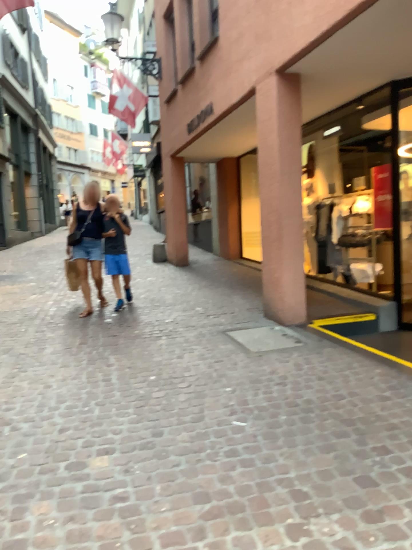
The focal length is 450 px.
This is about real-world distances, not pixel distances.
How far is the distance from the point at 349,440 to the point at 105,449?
4.43 feet

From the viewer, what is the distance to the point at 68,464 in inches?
93.2

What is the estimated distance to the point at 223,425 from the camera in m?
2.72

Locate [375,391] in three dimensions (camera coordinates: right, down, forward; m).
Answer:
(1.16, 0.83, 3.07)

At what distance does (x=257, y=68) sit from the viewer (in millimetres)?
4902

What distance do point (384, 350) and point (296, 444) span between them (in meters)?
2.49

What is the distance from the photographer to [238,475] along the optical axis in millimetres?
2219

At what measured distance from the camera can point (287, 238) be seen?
15.7 ft

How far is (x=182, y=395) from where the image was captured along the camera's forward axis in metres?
3.16

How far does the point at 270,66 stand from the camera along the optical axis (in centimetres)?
455

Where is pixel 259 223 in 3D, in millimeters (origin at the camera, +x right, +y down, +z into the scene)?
(597, -498, 4938)

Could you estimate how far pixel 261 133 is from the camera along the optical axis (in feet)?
15.9

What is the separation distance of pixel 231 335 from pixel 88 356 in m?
1.42

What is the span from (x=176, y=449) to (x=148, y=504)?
475 mm

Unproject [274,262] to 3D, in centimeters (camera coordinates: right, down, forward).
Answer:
(75, -7, 489)

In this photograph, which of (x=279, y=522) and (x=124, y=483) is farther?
(x=124, y=483)

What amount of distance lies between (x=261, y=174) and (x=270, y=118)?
0.58 meters

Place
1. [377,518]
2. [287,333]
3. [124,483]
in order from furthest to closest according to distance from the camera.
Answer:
[287,333]
[124,483]
[377,518]

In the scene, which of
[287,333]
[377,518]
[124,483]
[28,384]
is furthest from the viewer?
[287,333]

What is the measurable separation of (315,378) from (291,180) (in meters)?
2.22

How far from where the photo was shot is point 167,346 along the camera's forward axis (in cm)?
427

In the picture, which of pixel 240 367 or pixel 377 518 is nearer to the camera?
pixel 377 518

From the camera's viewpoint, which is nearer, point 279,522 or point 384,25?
point 279,522
